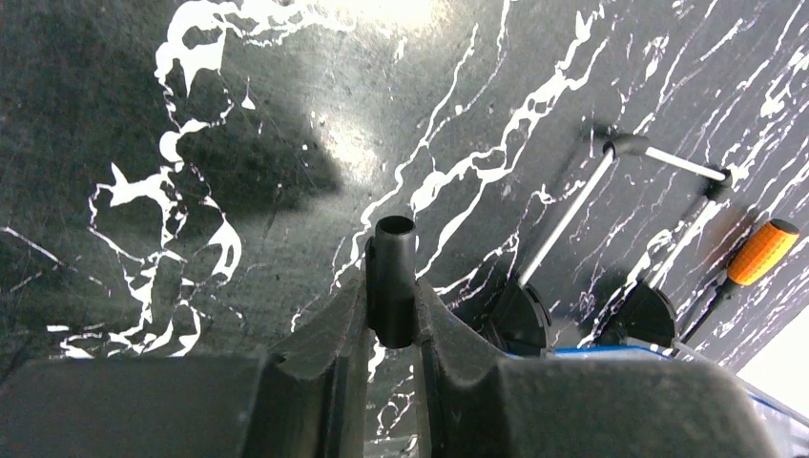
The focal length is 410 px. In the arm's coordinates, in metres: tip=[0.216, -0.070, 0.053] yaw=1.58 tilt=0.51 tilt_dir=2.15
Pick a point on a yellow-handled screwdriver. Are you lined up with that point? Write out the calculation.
Yellow-handled screwdriver: pixel (771, 242)
Going straight down, the gripper lands at: (351, 224)
Gap right in the image ≈ 0.370 m
Gap up in the image ≈ -0.108 m
Image right, in the arm's axes = (cos(yaw), sin(yaw)) = (cos(1.58), sin(1.58)) = (-0.009, 1.000)
Image up, in the arm's axes = (-sin(yaw), cos(yaw)) = (-1.000, -0.009)
Move = gap right * image right + gap up * image up = 0.370 * (-0.009, 1.000) + (-0.108) * (-1.000, -0.009) = (0.105, 0.371) m
New position = tip + move = (0.216, -0.070) + (0.105, 0.371) = (0.321, 0.301) m
Length of the move = sqrt(0.105^2 + 0.371^2) = 0.386 m
Lined up (within 0.02 m)? 0.386 >= 0.02, so no
